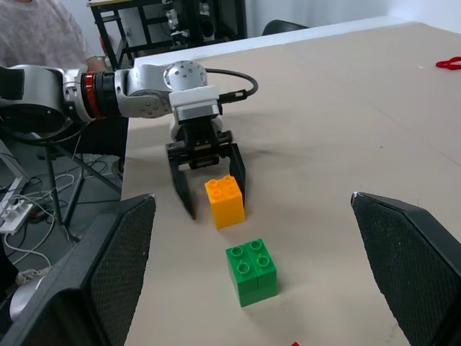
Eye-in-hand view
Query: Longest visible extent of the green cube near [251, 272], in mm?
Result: Somewhere around 45 millimetres.
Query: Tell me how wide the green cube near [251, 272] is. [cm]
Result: Probably around 3.2 centimetres.
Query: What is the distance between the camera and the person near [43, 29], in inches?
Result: It's 36.7 inches away.
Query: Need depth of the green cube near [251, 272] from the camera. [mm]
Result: Somewhere near 200 millimetres.
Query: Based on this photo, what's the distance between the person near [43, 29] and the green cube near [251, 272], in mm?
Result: About 1105 millimetres.
